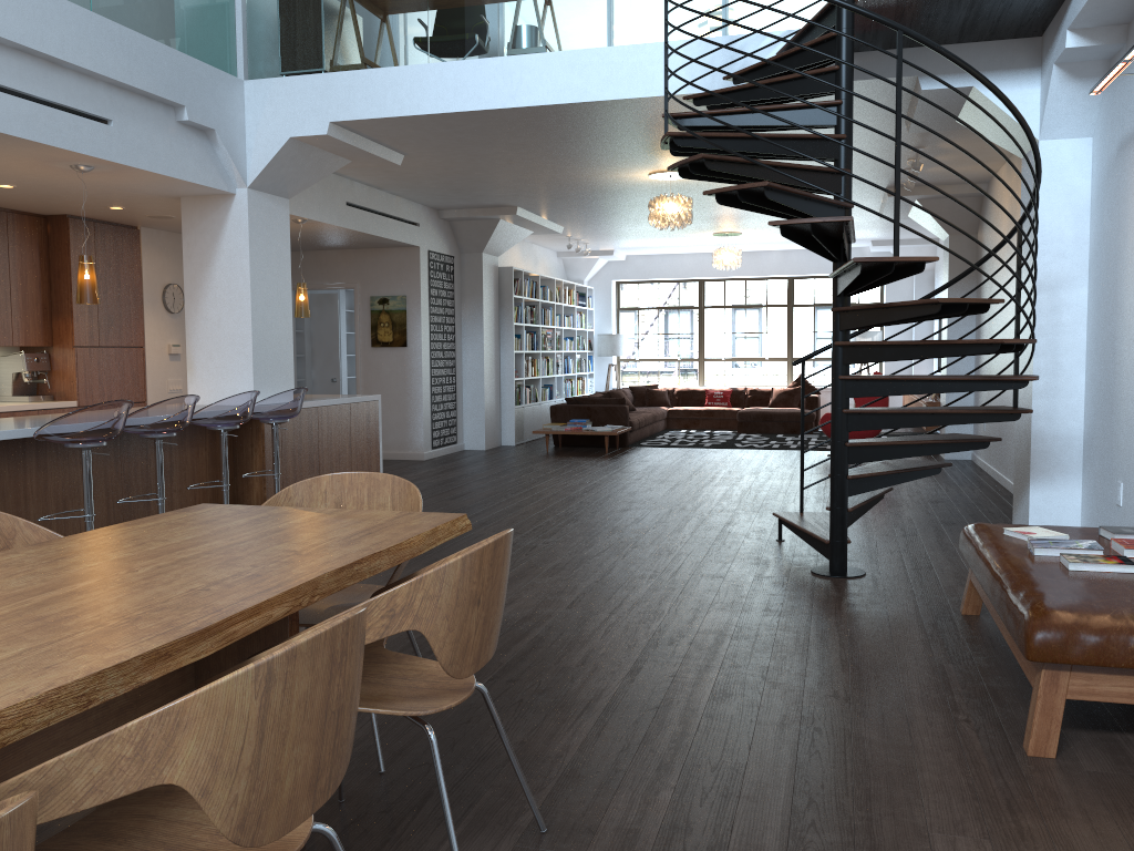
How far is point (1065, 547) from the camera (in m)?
3.844
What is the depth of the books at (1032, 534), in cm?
418.5
